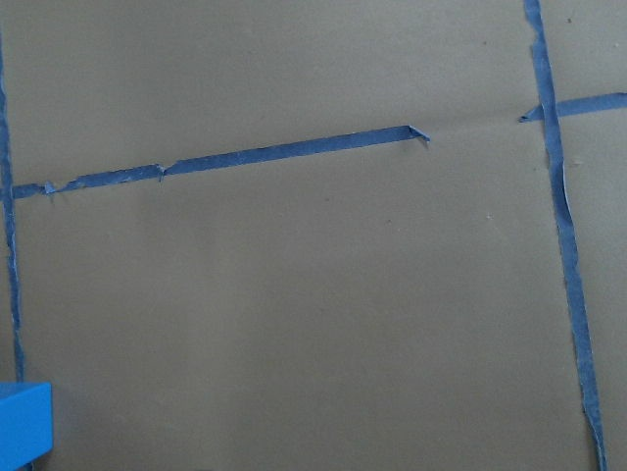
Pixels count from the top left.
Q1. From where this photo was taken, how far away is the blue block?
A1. ~311 millimetres

